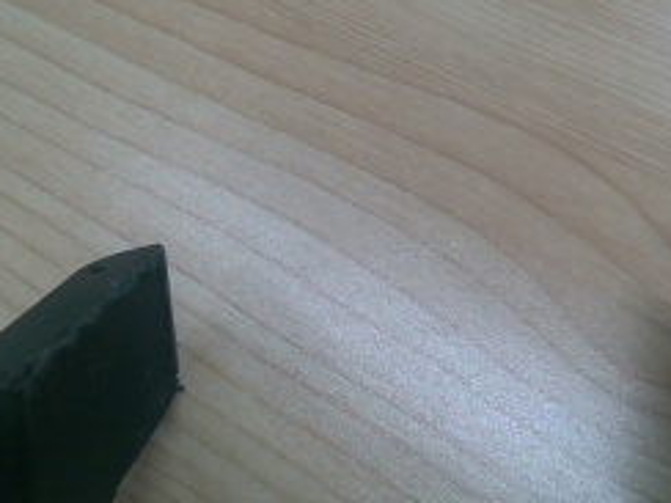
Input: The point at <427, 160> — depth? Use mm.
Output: Approximately 118 mm
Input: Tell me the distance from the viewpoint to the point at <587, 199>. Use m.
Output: Approximately 0.111 m
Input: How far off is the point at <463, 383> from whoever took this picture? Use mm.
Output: Approximately 98 mm
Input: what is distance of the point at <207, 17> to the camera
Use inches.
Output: Approximately 5.5 in
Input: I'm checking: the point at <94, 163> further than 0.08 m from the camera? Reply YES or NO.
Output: YES
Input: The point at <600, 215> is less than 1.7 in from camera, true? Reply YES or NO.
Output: NO
